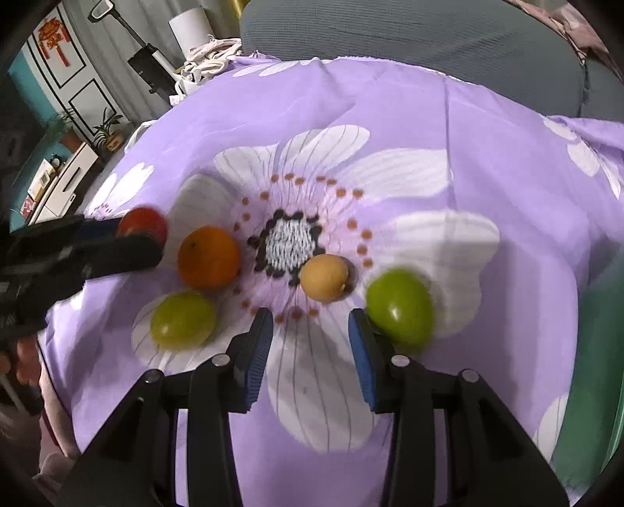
[request] How far away from the viewer does pixel (512, 184) sit? Tell me briefly.
[reply] 14.2 cm.
[request] How far away from the viewer does pixel (176, 357) sit? Tell me briefly.
[reply] 12.9 cm.
[request] How far away from the viewer does pixel (279, 207) sit? Tell me briefly.
[reply] 15.0 cm.
[request] How far away from the viewer does pixel (296, 268) sit? Tell me briefly.
[reply] 14.7 cm.
[request] How far away from the viewer does pixel (329, 213) sit? Tell me briefly.
[reply] 13.9 cm.
[request] How far away from the viewer does pixel (377, 159) sit? Tell me briefly.
[reply] 15.2 cm.
[request] Distance of pixel (456, 149) from the lens? Answer in a sentence.
[reply] It's about 16.4 cm away.
